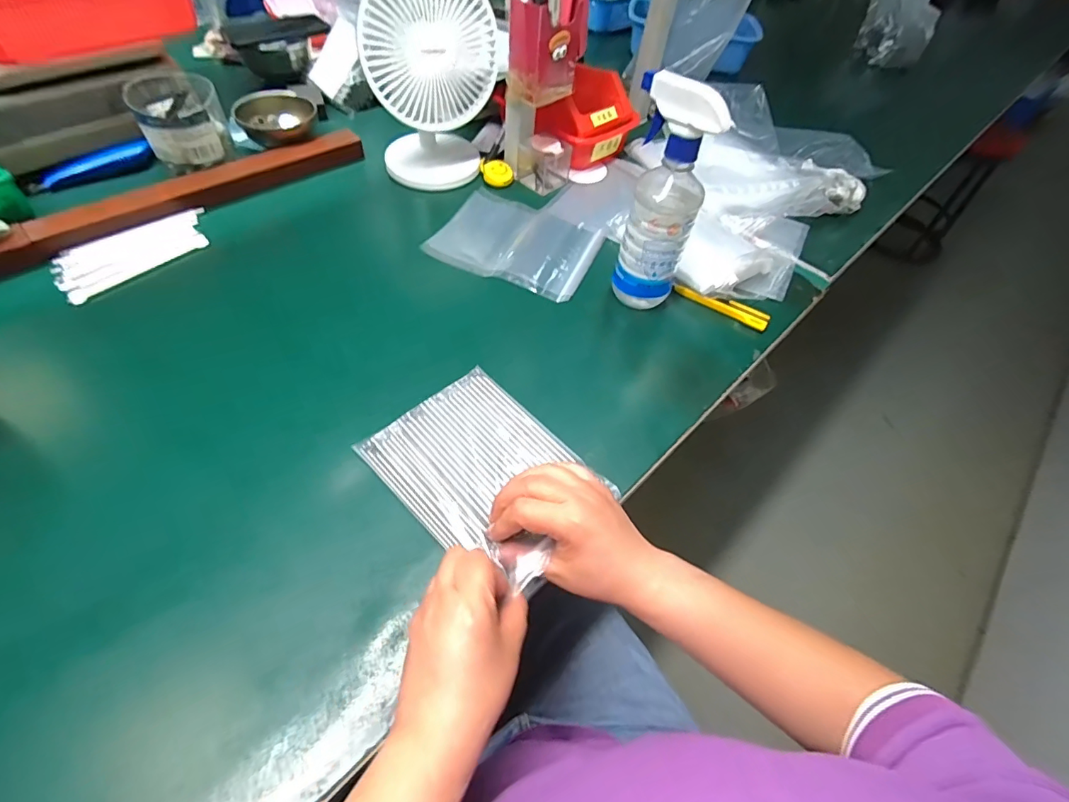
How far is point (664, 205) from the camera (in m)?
0.451
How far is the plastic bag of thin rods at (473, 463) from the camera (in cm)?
40.1
